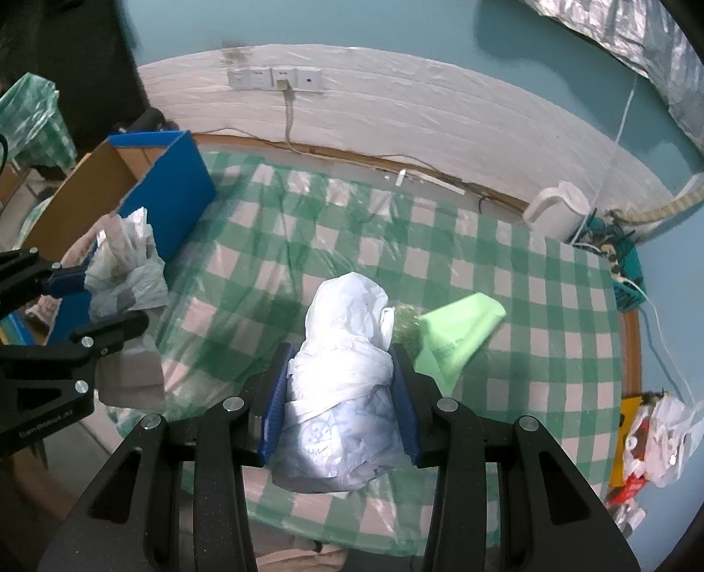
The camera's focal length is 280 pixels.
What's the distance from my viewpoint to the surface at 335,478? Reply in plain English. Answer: I'd estimate 7.6 cm.
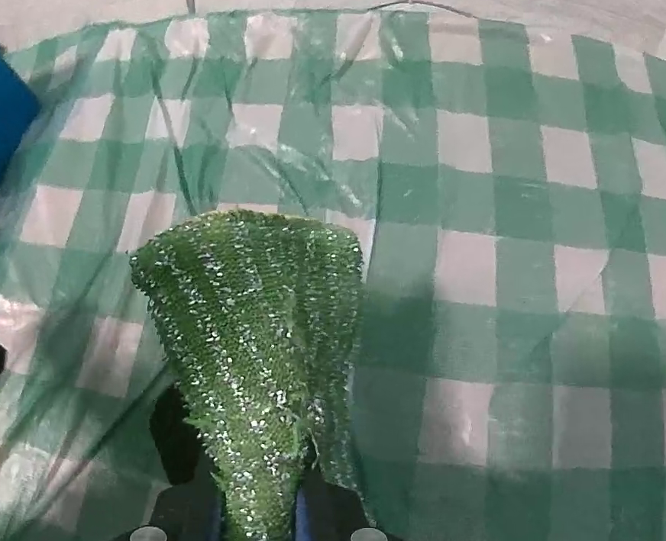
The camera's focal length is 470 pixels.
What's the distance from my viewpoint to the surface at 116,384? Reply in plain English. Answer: I'd estimate 19.0 cm.
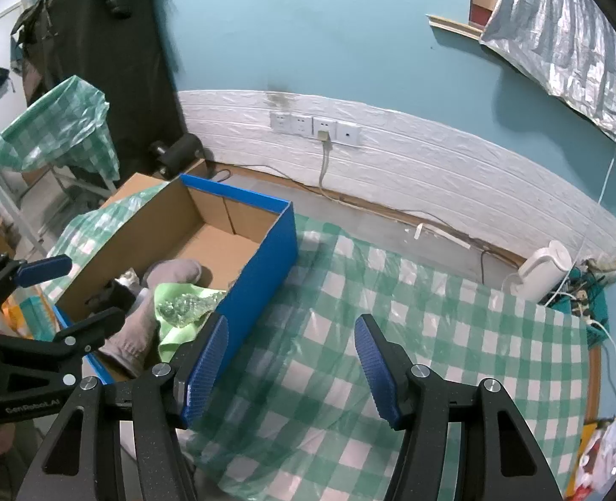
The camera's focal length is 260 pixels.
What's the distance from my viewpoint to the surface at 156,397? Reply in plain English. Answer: I'd estimate 5.9 cm.
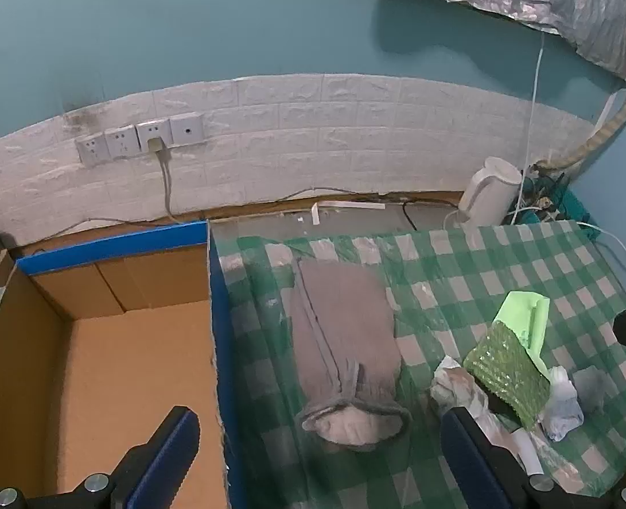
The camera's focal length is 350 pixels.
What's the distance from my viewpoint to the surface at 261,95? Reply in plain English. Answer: I'd estimate 77.2 cm.
